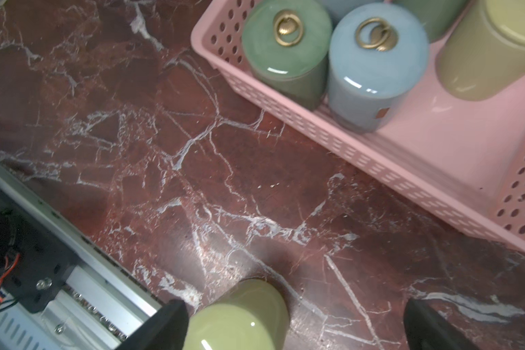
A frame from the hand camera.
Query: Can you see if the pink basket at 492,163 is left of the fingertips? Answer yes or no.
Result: No
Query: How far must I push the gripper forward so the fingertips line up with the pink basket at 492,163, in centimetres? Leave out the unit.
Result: 16.8
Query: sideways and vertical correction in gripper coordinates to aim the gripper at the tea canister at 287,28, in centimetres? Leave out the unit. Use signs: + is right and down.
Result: (-0.7, -10.7)
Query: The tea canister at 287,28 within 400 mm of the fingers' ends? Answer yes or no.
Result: Yes
